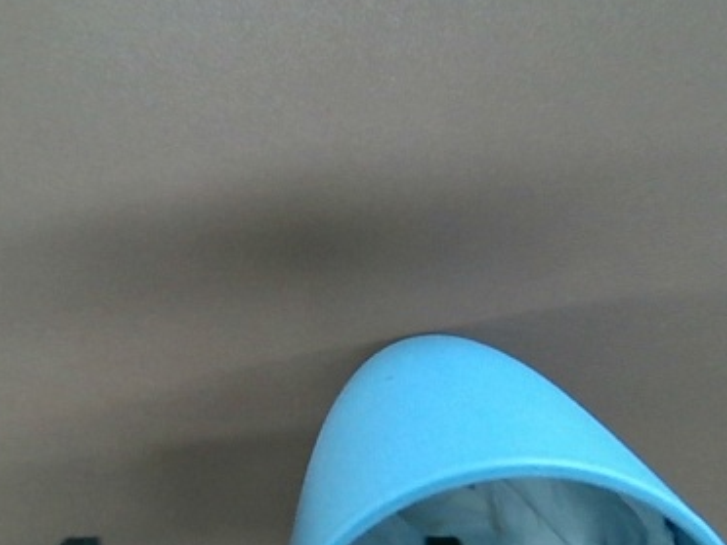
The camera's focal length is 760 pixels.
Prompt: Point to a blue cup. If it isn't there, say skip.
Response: <458, 430>

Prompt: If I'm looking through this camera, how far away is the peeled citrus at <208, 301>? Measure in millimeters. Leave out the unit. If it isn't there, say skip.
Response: skip

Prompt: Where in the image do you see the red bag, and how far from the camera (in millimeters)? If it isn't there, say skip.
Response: skip

